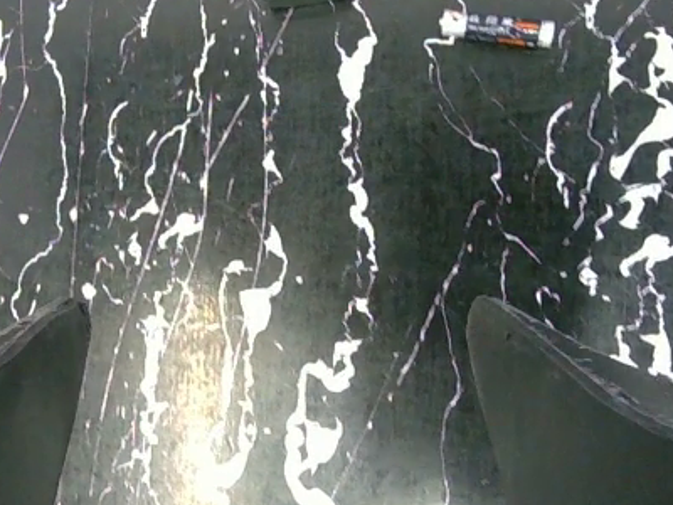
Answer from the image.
Prompt: How far from the camera would you say point (275, 32) is?
Response: 11.1 in

Prompt: How much distance separates the camera from point (633, 283)?
Response: 10.2 in

Prompt: From this vantage point, how far off is point (350, 22)?
Response: 10.9 in

Prompt: If I'm looking through this camera, how far away is point (572, 66)?
Response: 10.4 in

Prompt: Length of the straight line joining point (127, 36) and point (527, 110)?
Response: 7.1 in

